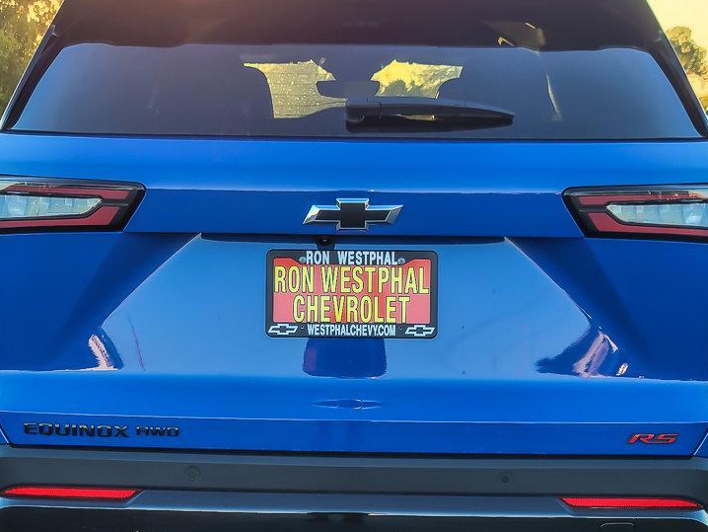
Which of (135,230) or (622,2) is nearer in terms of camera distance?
(135,230)

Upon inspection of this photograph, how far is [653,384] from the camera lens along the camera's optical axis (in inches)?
103

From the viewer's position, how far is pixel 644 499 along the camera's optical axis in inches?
103

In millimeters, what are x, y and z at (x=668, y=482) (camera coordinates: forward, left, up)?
(2601, -648, -446)

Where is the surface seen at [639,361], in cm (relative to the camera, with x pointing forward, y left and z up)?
(262, -59, -20)

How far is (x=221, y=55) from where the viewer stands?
295 cm

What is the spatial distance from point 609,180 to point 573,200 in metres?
0.09

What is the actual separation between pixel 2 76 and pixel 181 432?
70.6 meters

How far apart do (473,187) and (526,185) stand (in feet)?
0.36

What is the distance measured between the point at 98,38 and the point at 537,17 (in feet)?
3.43

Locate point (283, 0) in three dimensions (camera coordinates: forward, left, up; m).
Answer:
(3.01, 0.17, 0.63)

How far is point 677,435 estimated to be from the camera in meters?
2.61

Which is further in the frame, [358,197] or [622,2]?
[622,2]

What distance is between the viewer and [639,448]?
259 cm

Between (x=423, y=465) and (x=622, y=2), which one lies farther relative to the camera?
(x=622, y=2)

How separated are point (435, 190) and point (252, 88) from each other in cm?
61

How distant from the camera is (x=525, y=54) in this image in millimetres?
2974

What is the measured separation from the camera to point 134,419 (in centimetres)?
258

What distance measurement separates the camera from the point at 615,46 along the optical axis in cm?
302

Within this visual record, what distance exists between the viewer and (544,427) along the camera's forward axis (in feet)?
8.44

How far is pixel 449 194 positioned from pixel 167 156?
1.95 ft
